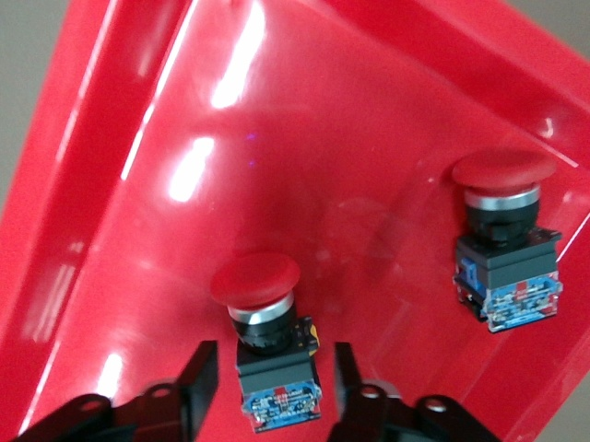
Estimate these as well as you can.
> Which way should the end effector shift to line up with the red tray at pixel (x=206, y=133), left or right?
Left, as far as I can tell.
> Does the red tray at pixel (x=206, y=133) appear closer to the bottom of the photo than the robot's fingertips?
No.
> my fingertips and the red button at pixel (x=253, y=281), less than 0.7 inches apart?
no
